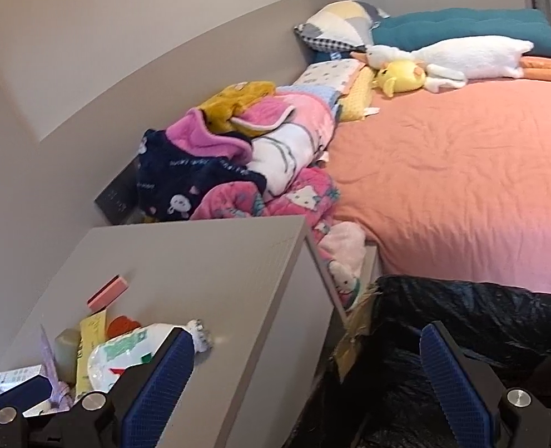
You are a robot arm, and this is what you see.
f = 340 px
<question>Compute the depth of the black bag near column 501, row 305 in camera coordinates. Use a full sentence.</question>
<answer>The camera is separated from the black bag near column 501, row 305 by 32.5 cm.</answer>
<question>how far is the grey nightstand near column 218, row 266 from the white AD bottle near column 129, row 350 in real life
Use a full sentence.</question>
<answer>The segment joining the white AD bottle near column 129, row 350 and the grey nightstand near column 218, row 266 has a length of 15.0 cm.</answer>
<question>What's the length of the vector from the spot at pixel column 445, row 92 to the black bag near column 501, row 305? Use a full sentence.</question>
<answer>From the spot at pixel column 445, row 92 to the black bag near column 501, row 305 it is 109.3 cm.</answer>
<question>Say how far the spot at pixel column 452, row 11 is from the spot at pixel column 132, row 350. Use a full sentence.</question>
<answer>The spot at pixel column 452, row 11 and the spot at pixel column 132, row 350 are 209.0 cm apart.</answer>
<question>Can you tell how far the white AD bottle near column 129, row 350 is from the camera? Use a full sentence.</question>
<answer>Relative to the camera, the white AD bottle near column 129, row 350 sits at a depth of 29.8 cm.</answer>
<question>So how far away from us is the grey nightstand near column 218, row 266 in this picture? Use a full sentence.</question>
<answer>The grey nightstand near column 218, row 266 appears at a camera distance of 40.6 cm.</answer>
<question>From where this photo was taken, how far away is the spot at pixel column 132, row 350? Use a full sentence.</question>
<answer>The estimated depth of the spot at pixel column 132, row 350 from the camera is 29.7 cm.</answer>
